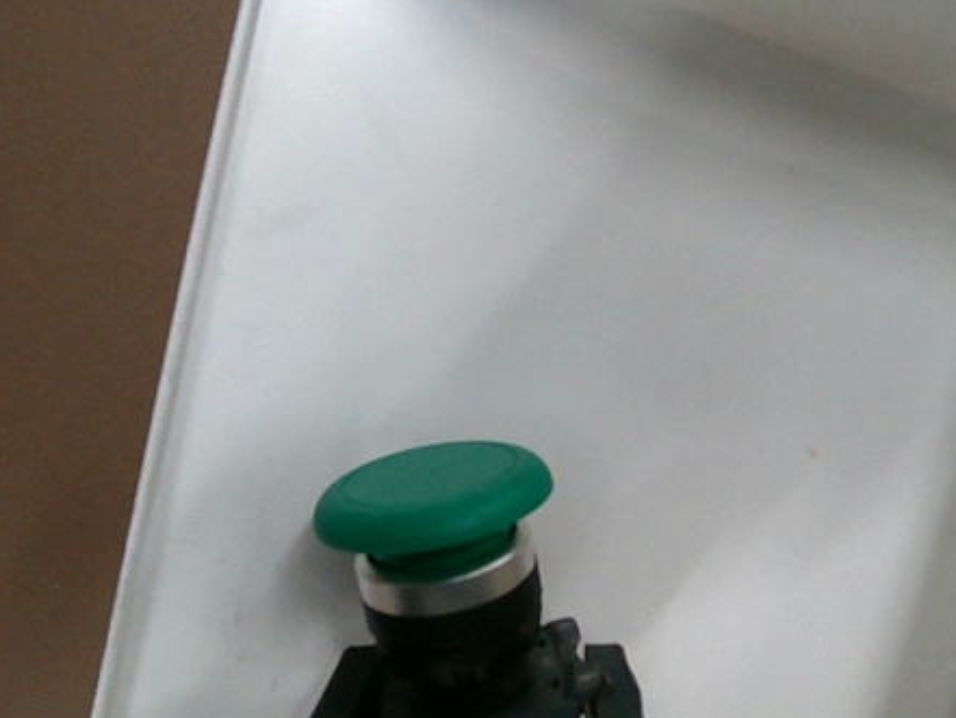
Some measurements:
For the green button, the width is 3.6 cm.
